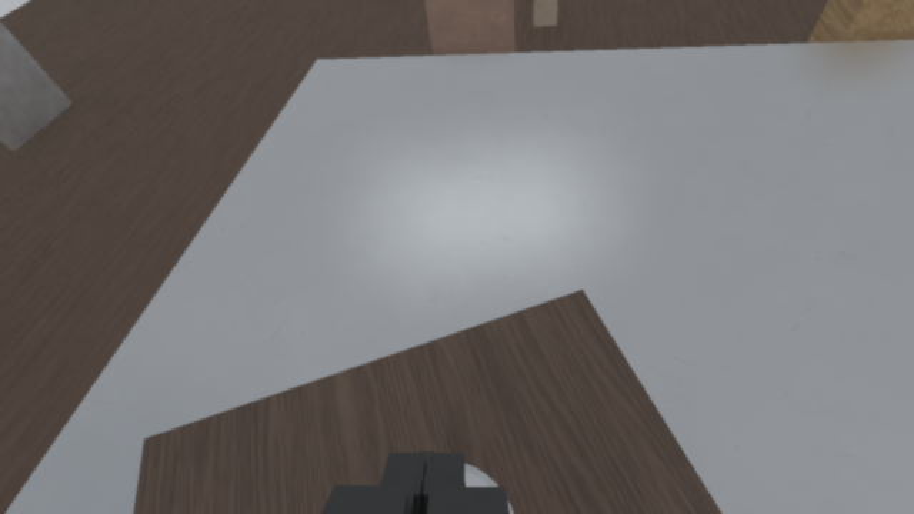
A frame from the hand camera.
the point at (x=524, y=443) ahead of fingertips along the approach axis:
18 centimeters
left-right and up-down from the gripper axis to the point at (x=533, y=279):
Right 9 centimeters and up 4 centimeters
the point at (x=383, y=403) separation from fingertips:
23 centimeters
